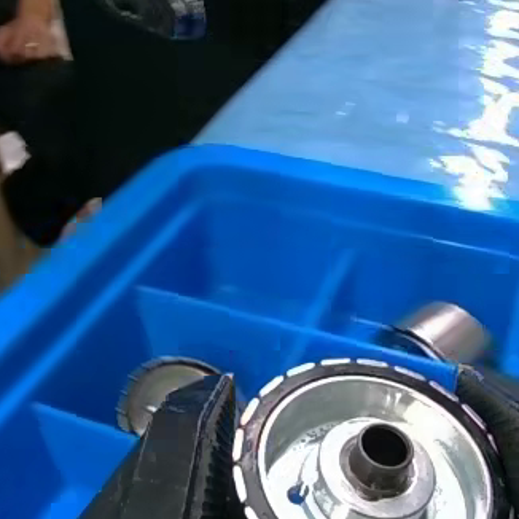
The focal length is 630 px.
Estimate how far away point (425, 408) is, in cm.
8.6
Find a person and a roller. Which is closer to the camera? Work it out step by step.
Person: at (11, 37), depth ≈ 90.7 cm
Roller: at (370, 478), depth ≈ 7.2 cm
Depths: 7.2 < 90.7
Closer to the camera: roller
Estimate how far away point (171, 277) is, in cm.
20.0
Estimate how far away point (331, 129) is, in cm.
35.6
